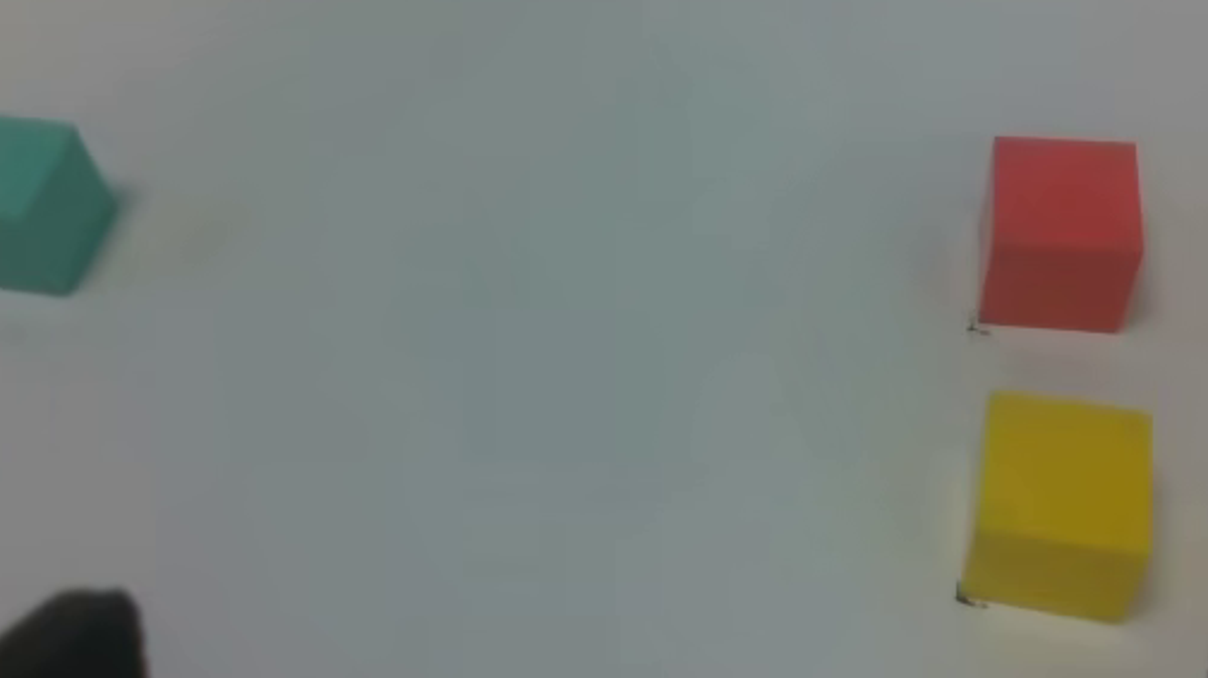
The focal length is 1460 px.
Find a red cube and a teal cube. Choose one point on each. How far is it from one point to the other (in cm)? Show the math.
Red cube: pixel (1065, 233), depth ≈ 40.5 cm
Teal cube: pixel (8, 202), depth ≈ 44.5 cm
Offset across the image ≈ 30.8 cm
Depth offset = 44.5 − 40.5 = 4.0 cm
Distance = √(offset across the image² + depth offset²) = √(30.8² + 4.0²) = 31.1 cm
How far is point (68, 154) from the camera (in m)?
0.461
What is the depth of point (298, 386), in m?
0.443
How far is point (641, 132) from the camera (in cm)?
49.9
